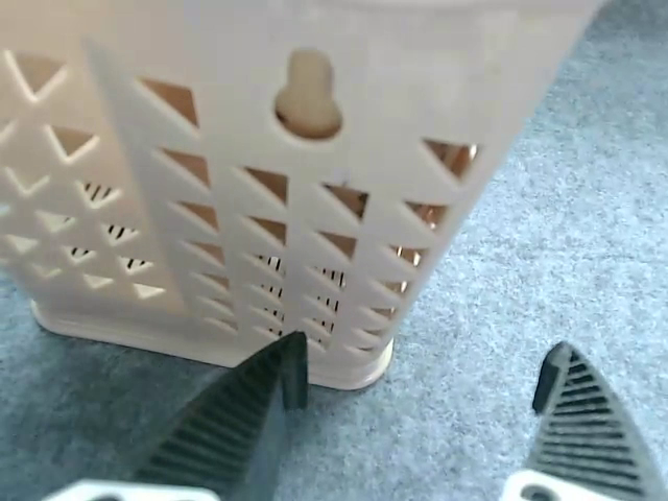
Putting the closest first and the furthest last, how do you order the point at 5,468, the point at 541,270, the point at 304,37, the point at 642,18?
the point at 304,37, the point at 5,468, the point at 541,270, the point at 642,18

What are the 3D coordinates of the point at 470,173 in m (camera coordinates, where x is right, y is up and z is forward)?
(0.022, 0.014, 0.083)

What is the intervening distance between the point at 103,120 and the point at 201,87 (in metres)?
0.022

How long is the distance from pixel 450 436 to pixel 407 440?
17 millimetres

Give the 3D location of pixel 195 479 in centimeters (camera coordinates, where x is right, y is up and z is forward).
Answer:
(-2.5, -3.8, 7.8)

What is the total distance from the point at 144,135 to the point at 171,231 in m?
0.031

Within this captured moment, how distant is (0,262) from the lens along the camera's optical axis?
0.452 ft

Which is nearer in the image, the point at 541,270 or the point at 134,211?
the point at 134,211

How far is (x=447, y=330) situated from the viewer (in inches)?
7.95

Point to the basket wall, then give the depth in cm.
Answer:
[208, 126], 8.0 cm

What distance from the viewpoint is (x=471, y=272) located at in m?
0.220

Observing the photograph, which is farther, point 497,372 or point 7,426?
point 497,372

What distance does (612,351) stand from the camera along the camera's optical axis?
20.8 cm

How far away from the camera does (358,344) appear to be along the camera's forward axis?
15.4cm

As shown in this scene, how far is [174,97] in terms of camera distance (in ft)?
0.258

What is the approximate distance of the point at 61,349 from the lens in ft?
0.575

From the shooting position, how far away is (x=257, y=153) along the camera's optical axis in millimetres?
84

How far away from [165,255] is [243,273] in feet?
0.066
